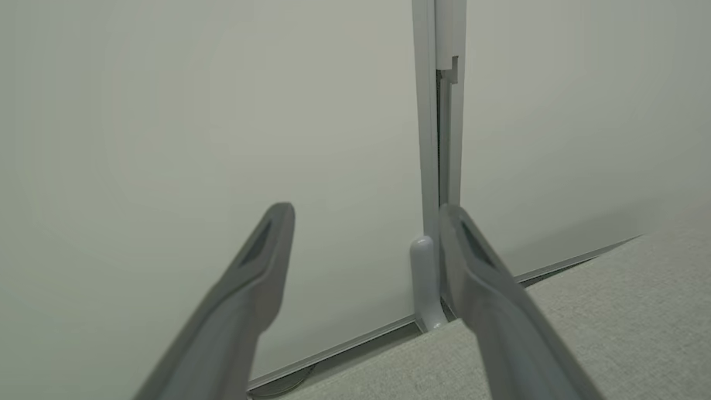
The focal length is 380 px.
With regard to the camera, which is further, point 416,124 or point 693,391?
point 416,124

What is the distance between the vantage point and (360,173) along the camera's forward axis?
495 mm

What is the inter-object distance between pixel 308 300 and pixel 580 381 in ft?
1.761

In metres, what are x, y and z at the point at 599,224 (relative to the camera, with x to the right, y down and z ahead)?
(0.456, 0.047, 0.679)

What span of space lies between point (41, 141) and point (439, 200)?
46.7cm

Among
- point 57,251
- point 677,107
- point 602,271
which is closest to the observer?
point 602,271

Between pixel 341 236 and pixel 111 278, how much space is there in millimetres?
284

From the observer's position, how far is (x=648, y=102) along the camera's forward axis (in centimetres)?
56.9

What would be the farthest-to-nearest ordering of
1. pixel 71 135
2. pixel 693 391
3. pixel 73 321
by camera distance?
1. pixel 73 321
2. pixel 71 135
3. pixel 693 391

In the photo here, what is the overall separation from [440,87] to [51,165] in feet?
1.431

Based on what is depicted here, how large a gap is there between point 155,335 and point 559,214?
0.649 meters

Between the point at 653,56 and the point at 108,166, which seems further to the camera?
the point at 653,56

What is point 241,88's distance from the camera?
1.335 feet

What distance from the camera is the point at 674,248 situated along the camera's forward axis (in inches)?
14.01

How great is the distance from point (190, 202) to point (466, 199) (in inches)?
14.88

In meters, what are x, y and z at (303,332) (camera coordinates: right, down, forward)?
(-0.078, 0.205, 0.599)

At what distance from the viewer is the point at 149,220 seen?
1.470ft

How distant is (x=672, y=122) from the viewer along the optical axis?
0.604 metres

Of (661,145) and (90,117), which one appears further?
(661,145)

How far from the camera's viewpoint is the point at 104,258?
0.455 meters

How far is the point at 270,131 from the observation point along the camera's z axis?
1.434 ft

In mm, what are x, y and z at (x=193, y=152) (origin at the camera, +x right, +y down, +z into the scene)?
(-176, -52, 425)

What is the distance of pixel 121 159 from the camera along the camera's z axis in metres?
0.409
